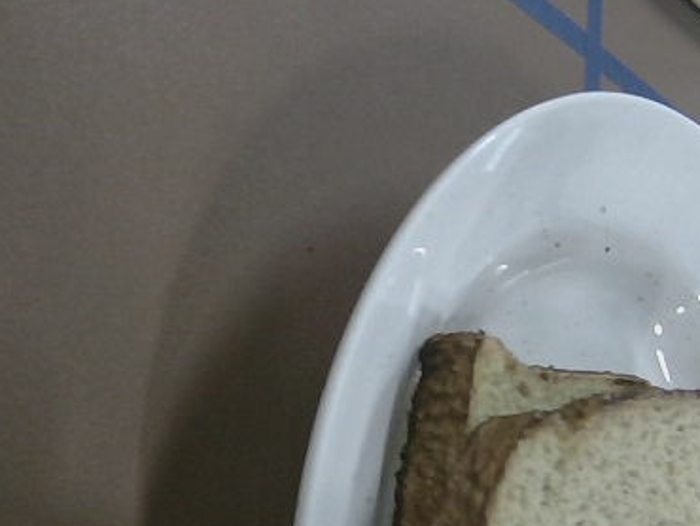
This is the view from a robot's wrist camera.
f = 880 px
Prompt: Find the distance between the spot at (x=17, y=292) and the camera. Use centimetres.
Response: About 15 centimetres from the camera.

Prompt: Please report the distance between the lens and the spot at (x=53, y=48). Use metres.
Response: I'd estimate 0.16 metres.

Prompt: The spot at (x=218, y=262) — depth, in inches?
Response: It's about 7 inches away.

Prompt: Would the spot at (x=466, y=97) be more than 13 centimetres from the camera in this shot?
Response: Yes

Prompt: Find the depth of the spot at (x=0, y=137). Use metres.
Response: 0.15 metres from the camera.

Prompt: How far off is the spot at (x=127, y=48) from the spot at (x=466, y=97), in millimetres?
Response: Somewhere around 108 millimetres.

